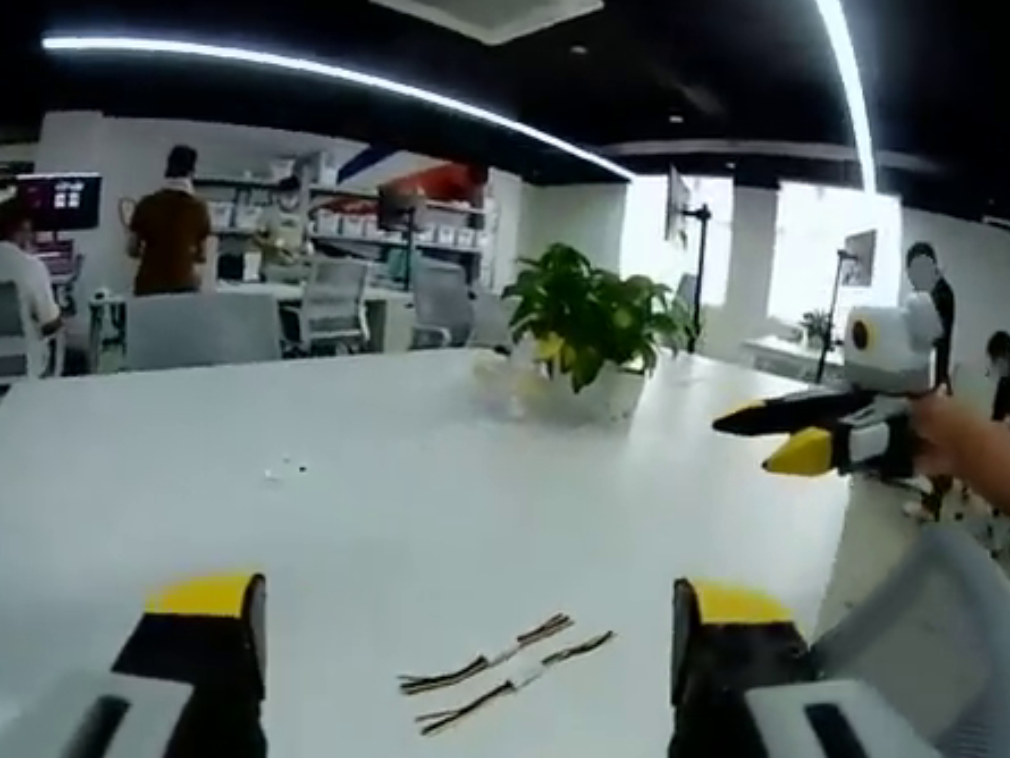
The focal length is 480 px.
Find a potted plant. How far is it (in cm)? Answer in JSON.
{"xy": [595, 323], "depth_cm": 87.0}
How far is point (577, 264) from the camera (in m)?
0.939
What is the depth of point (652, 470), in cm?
69.9
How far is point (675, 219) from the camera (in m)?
2.142
